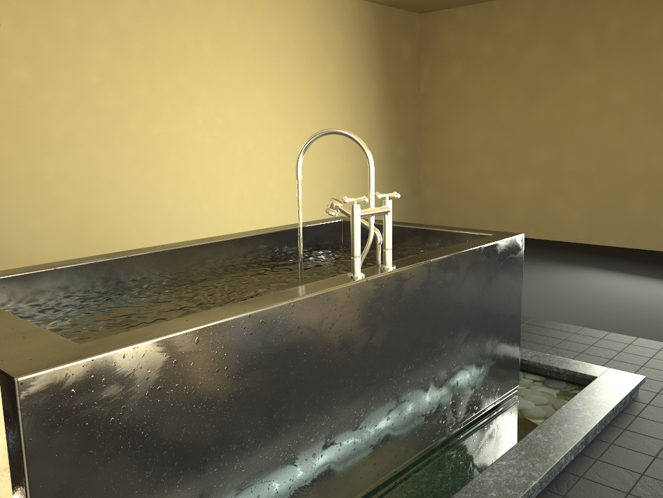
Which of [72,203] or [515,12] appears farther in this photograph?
[515,12]

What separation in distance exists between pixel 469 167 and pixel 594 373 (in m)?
4.87

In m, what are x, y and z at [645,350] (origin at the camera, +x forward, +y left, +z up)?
(3.39, -1.72, -0.55)

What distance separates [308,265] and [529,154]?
497 centimetres

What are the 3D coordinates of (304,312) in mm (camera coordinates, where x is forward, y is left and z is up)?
(1717, 75, -177)

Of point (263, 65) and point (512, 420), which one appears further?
point (263, 65)

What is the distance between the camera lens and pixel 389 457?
210cm

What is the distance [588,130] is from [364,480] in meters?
5.51

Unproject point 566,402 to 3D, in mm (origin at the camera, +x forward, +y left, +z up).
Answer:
(2730, -1034, -673)

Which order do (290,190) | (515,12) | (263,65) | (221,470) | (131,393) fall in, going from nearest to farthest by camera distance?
(131,393) → (221,470) → (263,65) → (290,190) → (515,12)

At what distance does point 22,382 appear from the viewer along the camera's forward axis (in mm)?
1163

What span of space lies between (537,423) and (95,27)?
4.09 metres

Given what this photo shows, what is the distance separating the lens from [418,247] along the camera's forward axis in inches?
117

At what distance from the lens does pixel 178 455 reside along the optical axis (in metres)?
1.45

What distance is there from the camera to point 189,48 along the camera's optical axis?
522 centimetres

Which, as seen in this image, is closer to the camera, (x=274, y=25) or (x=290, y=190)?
(x=274, y=25)

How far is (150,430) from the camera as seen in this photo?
4.54 ft

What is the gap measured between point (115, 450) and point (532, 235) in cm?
638

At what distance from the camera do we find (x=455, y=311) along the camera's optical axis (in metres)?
2.33

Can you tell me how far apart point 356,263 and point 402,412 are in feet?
1.91

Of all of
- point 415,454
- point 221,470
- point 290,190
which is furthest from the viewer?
point 290,190

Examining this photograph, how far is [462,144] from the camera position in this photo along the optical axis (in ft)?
24.5

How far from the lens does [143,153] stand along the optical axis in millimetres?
5012
